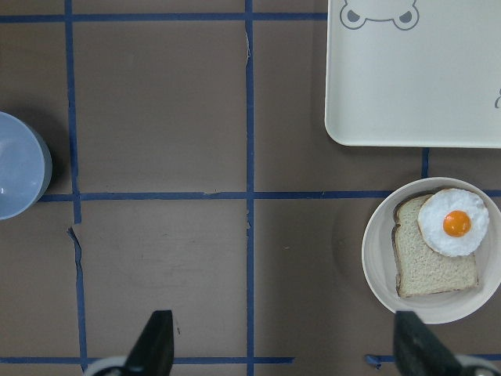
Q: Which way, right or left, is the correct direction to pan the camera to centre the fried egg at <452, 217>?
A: Right
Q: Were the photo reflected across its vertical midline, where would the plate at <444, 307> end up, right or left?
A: Left
